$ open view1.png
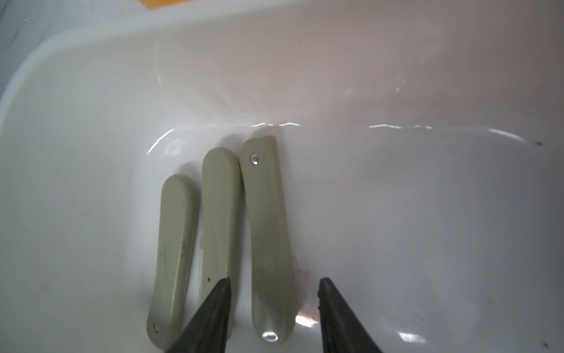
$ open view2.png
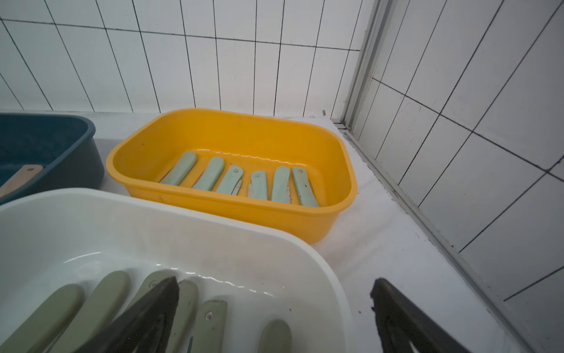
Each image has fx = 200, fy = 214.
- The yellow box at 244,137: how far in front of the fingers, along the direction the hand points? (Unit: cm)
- 23.1 cm
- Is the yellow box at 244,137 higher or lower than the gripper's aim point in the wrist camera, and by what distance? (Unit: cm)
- up: 0.3 cm
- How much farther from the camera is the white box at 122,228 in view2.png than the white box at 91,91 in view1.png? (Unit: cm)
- 8.3 cm
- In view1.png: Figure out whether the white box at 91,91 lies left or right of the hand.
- left
